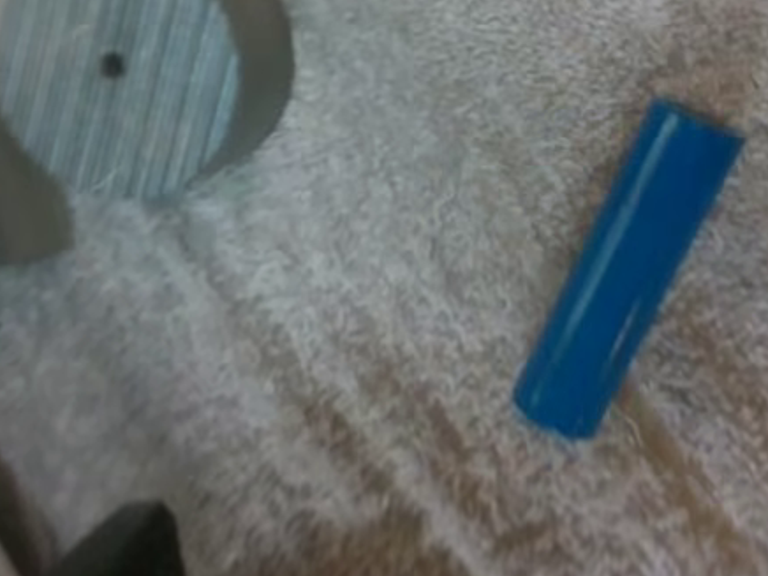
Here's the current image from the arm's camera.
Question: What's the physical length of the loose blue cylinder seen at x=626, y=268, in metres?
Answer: Looks like 0.065 m.

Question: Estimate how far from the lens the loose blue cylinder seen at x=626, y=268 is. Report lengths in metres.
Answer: It's roughly 0.197 m from the lens.

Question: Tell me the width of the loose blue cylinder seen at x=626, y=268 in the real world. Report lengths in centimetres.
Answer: roughly 1.7 cm

